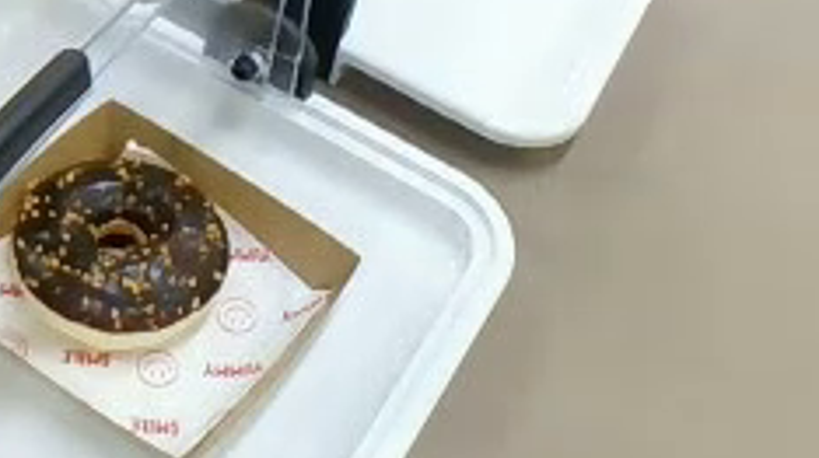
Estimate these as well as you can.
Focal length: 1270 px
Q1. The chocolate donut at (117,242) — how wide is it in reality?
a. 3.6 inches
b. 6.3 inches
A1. a. 3.6 inches

